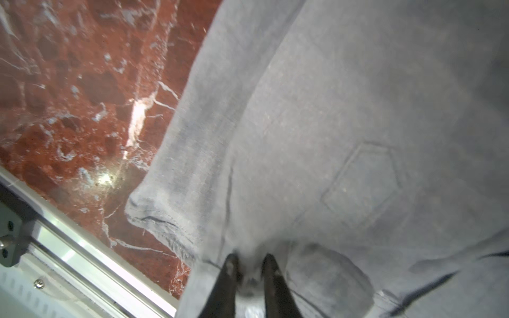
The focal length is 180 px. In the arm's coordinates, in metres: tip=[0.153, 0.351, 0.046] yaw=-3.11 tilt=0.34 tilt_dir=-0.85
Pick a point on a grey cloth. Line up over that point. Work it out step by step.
Grey cloth: at (306, 135)
Going straight down, the gripper lands at: (254, 233)
Gap right in the picture ≈ 0.029 m
Gap up in the picture ≈ 0.061 m
Picture right, in the arm's axes = (cos(yaw), sin(yaw)) = (cos(-3.11), sin(-3.11)) = (-1.000, -0.032)
Picture up, in the arm's axes = (-sin(yaw), cos(yaw)) = (0.032, -1.000)
Move = gap right · picture right + gap up · picture up = 0.029 · (-1.000, -0.032) + 0.061 · (0.032, -1.000) = (-0.027, -0.062) m
Goal = tip + move = (0.153, 0.351) + (-0.027, -0.062) = (0.126, 0.289) m
Length of the move = √((-0.027)² + (-0.062)²) = 0.068 m
Lined up to begin with (within 0.02 m)? 0.068 ≥ 0.02, so no
